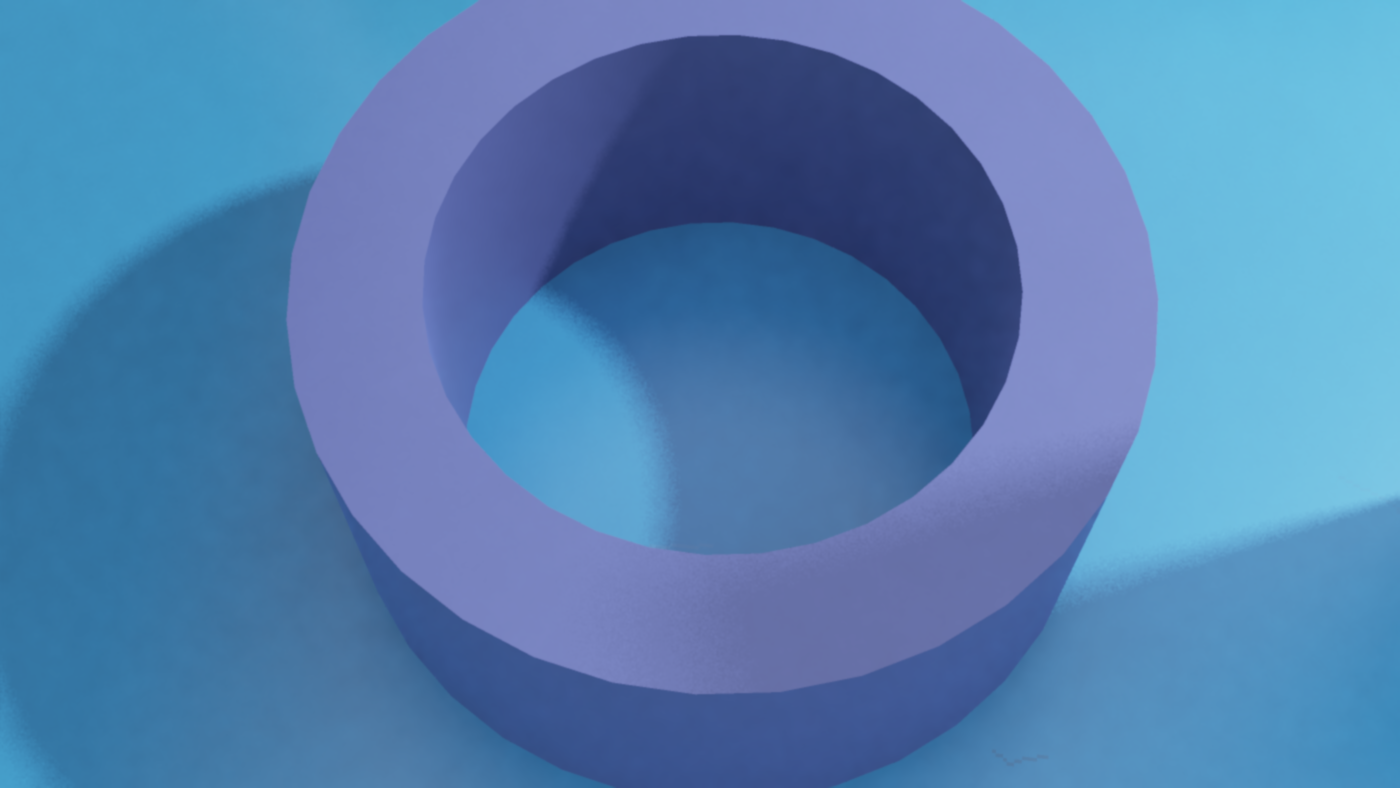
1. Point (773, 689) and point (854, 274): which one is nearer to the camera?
point (773, 689)
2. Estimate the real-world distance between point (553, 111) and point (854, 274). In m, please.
0.060
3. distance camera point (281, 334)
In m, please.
0.288
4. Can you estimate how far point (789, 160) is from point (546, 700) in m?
0.093
